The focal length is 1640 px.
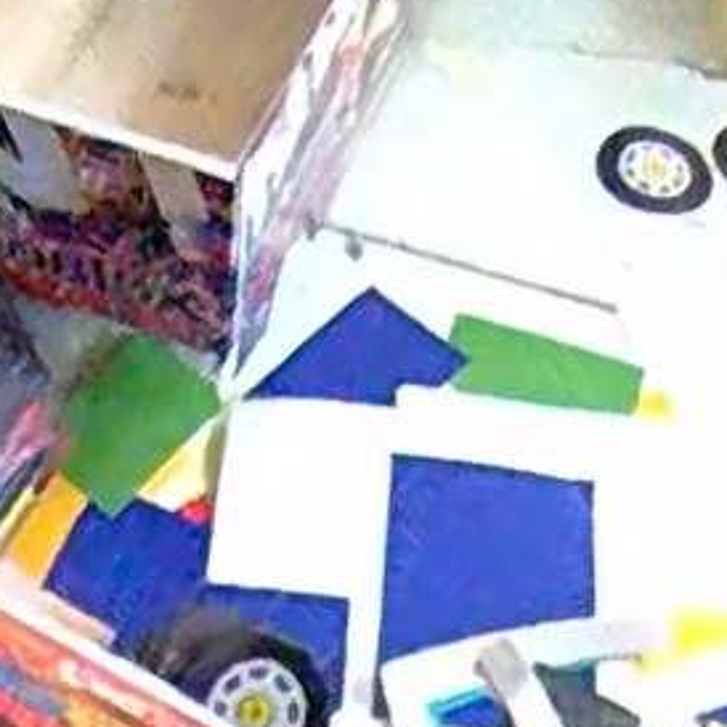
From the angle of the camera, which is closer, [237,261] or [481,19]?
[237,261]

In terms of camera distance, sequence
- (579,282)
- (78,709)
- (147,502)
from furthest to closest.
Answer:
(579,282) → (147,502) → (78,709)

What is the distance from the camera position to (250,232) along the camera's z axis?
0.592m

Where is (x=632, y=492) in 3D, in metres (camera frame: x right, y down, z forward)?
(0.114, 0.055, 0.719)

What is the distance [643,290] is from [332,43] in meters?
0.231

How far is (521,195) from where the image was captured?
0.796m

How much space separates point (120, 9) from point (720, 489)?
0.335m

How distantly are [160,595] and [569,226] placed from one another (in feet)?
0.881

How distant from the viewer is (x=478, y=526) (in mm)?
704

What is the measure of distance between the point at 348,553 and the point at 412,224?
17.5 centimetres

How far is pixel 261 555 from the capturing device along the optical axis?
26.98 inches

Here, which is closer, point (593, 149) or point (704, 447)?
point (704, 447)

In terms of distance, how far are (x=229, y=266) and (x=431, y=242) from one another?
0.211 m

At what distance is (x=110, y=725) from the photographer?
1.532 feet

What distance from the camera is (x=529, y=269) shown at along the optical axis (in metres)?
0.777

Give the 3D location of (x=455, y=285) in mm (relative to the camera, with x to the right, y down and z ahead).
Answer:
(42, -37, 770)

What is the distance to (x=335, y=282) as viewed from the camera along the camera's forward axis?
2.519 ft

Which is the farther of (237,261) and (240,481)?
(240,481)

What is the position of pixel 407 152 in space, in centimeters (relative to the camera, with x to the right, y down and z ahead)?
(2.1, -10.2, 79.5)

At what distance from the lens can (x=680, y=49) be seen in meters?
0.848

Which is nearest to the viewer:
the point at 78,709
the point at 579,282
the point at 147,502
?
the point at 78,709

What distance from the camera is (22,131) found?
23.10 inches

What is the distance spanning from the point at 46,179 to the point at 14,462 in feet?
0.383
